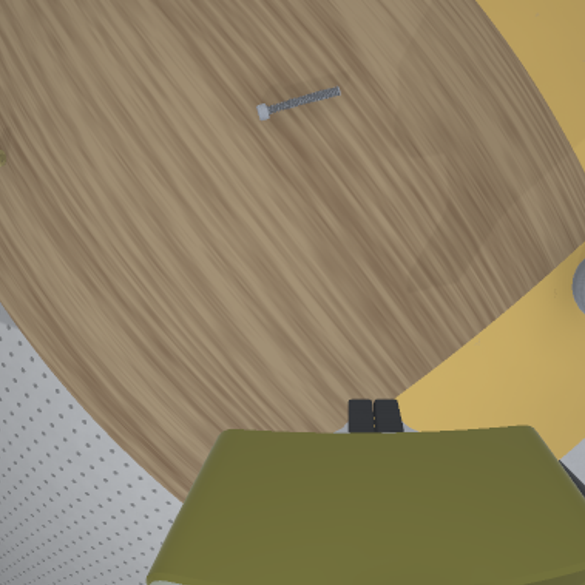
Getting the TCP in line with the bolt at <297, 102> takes 1.4 in left and 5.3 in up.
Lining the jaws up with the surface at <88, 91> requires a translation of 5.6 in left and 6.1 in up.
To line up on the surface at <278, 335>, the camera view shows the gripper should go up.
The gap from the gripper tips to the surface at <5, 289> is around 8.4 in.
